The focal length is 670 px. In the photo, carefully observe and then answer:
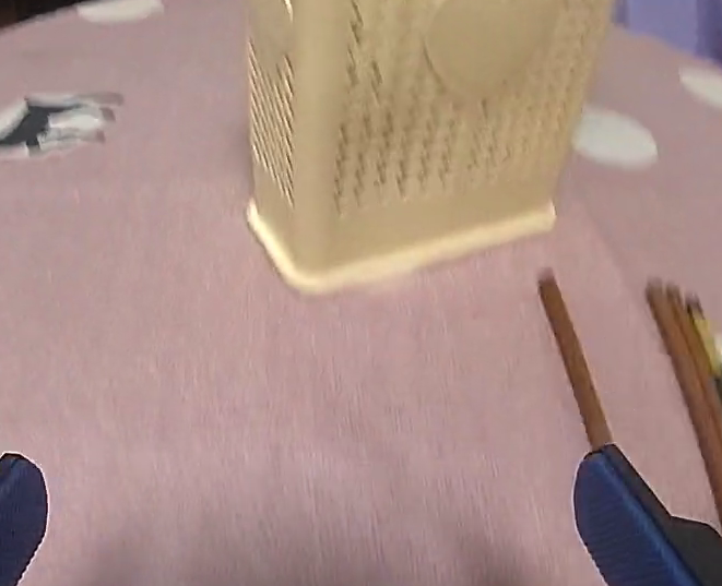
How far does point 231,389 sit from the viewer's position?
0.213 metres

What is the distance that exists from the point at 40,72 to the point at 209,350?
0.894ft

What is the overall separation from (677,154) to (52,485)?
36.5 centimetres

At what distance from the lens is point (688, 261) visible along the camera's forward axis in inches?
11.25

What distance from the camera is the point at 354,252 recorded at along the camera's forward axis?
0.812 feet

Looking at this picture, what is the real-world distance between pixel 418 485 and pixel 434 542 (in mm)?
20

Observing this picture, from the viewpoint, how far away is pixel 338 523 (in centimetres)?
18.1

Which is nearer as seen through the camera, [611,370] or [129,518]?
[129,518]

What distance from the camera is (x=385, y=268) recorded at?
10.16 inches

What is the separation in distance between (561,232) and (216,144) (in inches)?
6.79

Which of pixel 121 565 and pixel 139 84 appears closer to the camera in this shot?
pixel 121 565

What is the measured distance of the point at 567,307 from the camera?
256 millimetres

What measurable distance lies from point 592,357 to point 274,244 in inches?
5.08

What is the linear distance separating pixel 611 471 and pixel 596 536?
0.49 inches

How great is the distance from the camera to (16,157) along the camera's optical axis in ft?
0.995

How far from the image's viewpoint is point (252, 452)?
7.71 inches

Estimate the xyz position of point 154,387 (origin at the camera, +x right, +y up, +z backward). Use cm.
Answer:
(-6.7, -3.1, -21.0)

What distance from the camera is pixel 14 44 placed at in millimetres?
412

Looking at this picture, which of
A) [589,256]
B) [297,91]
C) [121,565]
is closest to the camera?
[121,565]

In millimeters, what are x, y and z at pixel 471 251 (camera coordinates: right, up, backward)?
(46, 17, -275)

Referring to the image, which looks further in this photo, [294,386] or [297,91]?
[294,386]

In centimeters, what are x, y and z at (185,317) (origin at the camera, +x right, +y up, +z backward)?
(-6.3, -0.9, -23.5)

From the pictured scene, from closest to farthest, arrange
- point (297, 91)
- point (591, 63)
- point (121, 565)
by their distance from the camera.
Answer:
point (121, 565)
point (297, 91)
point (591, 63)
